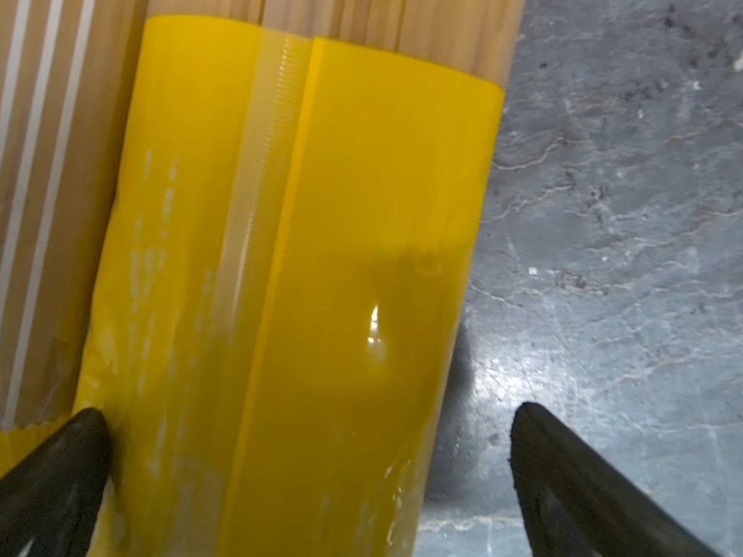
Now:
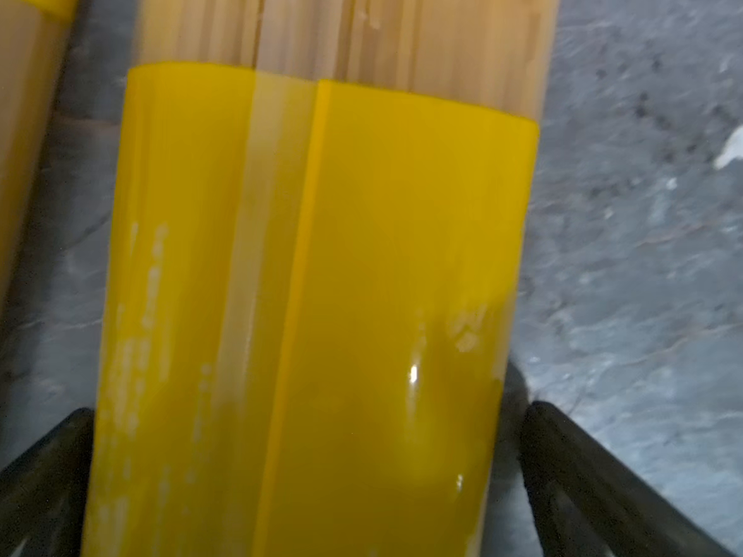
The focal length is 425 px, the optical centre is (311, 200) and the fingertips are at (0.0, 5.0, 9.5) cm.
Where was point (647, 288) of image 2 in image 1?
[675, 178]
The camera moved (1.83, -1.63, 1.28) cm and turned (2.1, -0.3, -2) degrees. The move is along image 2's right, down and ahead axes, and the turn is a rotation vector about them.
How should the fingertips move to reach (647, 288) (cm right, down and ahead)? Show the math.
Match in image 1: (675, 178)
Lens distortion: small, but non-square pixels can throw off triangulation
Depth ~ 9.5 cm
Right of the camera ~ 7.5 cm
Down from the camera ~ 1.8 cm
Offset = (right, down, depth) - fingertips = (7.5, 1.8, 9.5) - (0.0, 5.0, 9.5) = (7.5, -3.2, 0.0) cm
If I closed now, would that point be between the fingertips? no
